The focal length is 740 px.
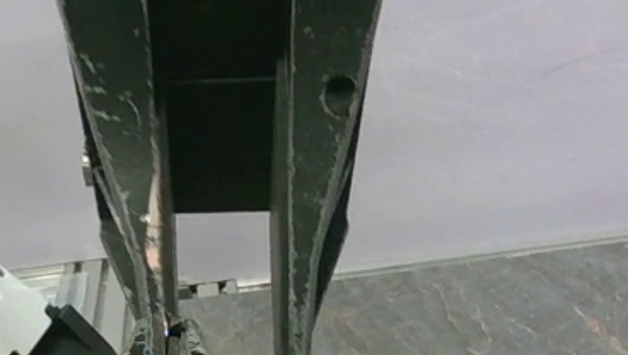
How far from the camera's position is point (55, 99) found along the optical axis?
669 mm

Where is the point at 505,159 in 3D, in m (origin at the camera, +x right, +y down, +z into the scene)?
(0.183, -0.015, 0.777)

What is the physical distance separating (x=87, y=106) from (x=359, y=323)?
1.686 feet

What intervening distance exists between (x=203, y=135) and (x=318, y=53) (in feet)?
0.163

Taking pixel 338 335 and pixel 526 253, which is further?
pixel 526 253

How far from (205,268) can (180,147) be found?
55.8 centimetres

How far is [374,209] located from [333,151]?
60.8 cm

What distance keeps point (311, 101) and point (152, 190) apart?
0.138 ft

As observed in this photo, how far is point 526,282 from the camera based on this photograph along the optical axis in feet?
2.260

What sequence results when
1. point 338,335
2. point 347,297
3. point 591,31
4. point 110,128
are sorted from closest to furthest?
1. point 110,128
2. point 338,335
3. point 347,297
4. point 591,31

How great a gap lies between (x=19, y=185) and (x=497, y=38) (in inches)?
18.51

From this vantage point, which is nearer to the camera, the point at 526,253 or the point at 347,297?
the point at 347,297

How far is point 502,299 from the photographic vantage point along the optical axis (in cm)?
66.7

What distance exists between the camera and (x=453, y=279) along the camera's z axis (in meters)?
0.697

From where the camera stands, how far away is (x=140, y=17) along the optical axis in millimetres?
163

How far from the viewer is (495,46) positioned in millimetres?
720

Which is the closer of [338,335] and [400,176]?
[338,335]

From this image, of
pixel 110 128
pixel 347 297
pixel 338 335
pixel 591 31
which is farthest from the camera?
pixel 591 31

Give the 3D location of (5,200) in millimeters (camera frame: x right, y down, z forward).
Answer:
(-312, 22, 710)

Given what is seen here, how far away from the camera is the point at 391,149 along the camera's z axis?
750 millimetres

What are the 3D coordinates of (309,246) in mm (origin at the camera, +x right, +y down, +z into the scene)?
(-2, 16, 174)

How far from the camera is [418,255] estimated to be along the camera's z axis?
81.8cm

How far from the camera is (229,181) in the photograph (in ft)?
0.731
